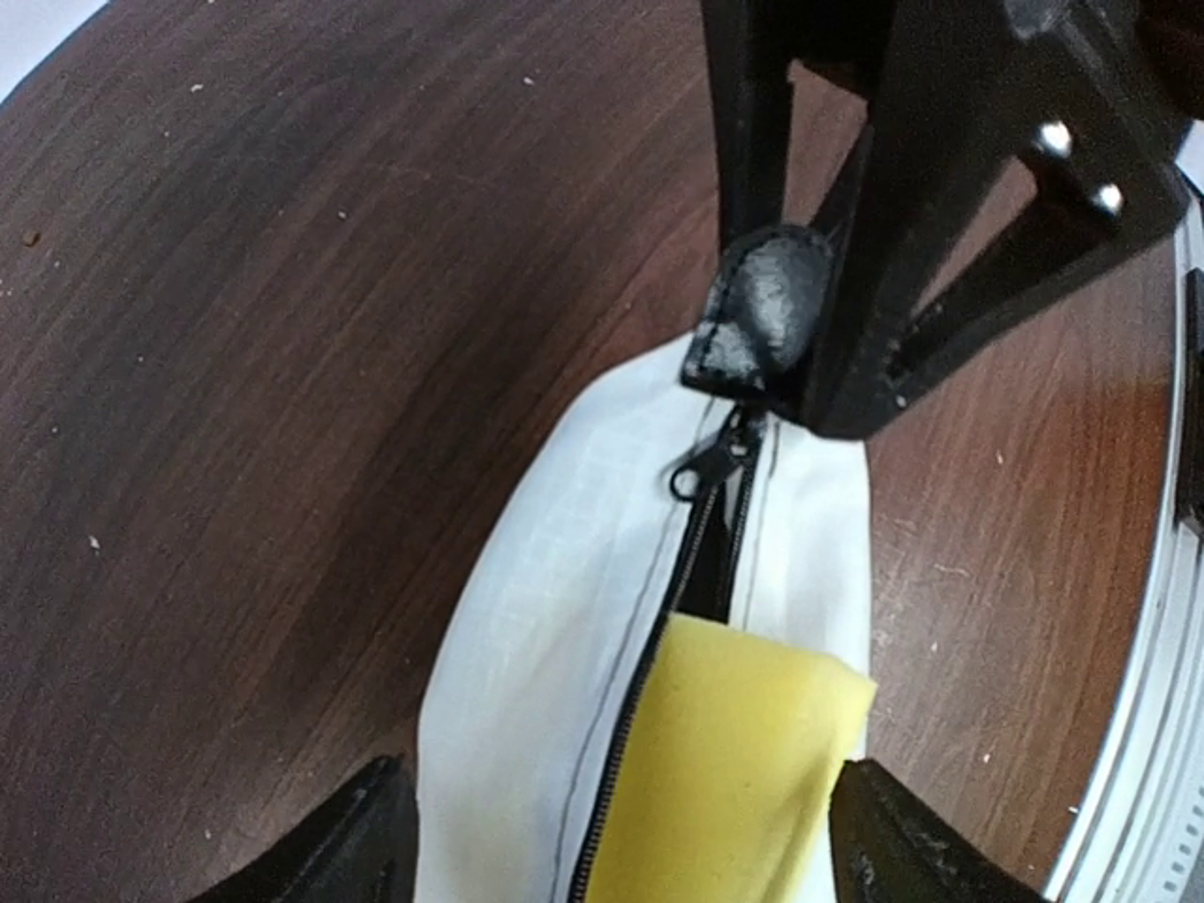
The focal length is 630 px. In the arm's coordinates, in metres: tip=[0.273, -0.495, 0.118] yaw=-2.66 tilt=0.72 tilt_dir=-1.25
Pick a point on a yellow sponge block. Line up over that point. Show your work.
Yellow sponge block: at (745, 728)
Going straight down, the gripper lands at: (625, 798)
Gap right in the picture ~ 0.019 m
Gap up in the picture ~ 0.012 m
Picture right, in the arm's axes = (cos(yaw), sin(yaw)) = (cos(-2.66), sin(-2.66)) = (-0.886, -0.463)
Picture up, in the arm's axes = (-sin(yaw), cos(yaw)) = (0.463, -0.886)
Move = gap right * picture right + gap up * picture up = 0.019 * (-0.886, -0.463) + 0.012 * (0.463, -0.886) = (-0.011, -0.019) m
Goal = tip + move = (0.273, -0.495) + (-0.011, -0.019) = (0.262, -0.514) m
Distance to move = sqrt((-0.011)**2 + (-0.019)**2) = 0.022 m
Lined up before the move (within 0.02 m)? 0.022 >= 0.02, so no
